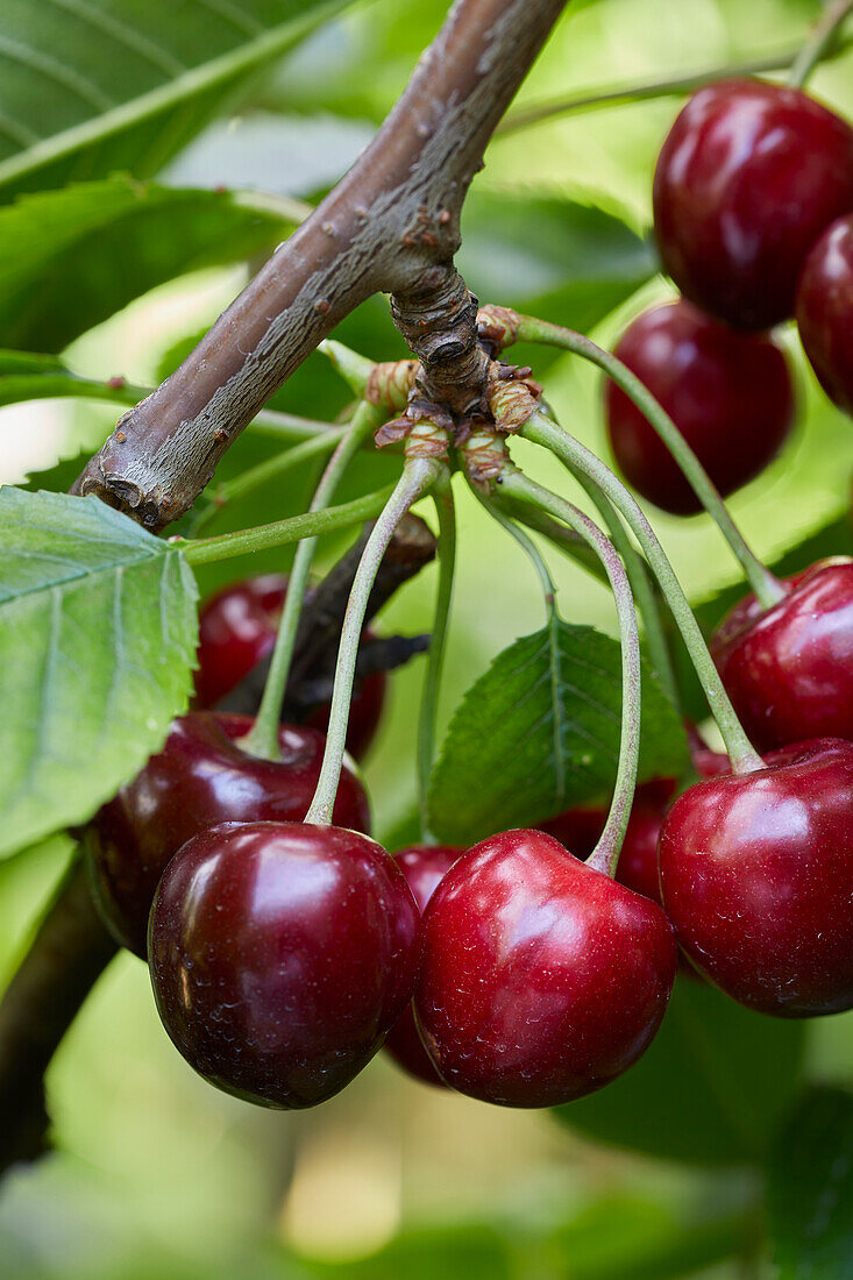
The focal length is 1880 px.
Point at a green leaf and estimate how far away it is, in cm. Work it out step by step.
Location: (545, 734)
Endpoints: (429, 806), (649, 668)
Apparent size = √((649 - 429)² + (806 - 668)²) = 260 px
Real size ≈ 2.6 cm
Distance from the camera = focal length × real size / apparent size = 1880 × 2.6 / 260 = 18.8 cm
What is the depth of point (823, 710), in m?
0.18
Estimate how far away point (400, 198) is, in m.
0.16
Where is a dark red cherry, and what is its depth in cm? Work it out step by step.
Location: (282, 958)
Endpoints: (269, 1106), (295, 824)
Apparent size = √((295 - 269)² + (1106 - 824)²) = 283 px
Real size ≈ 2.4 cm
Distance from the camera = focal length × real size / apparent size = 1880 × 2.4 / 283 = 15.9 cm
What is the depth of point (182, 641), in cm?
16.1
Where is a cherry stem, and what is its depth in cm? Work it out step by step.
Location: (628, 660)
Endpoints: (563, 498), (613, 874)
Apparent size = √((613 - 563)² + (874 - 498)²) = 379 px
Real size ≈ 3.4 cm
Distance from the camera = focal length × real size / apparent size = 1880 × 3.4 / 379 = 16.9 cm
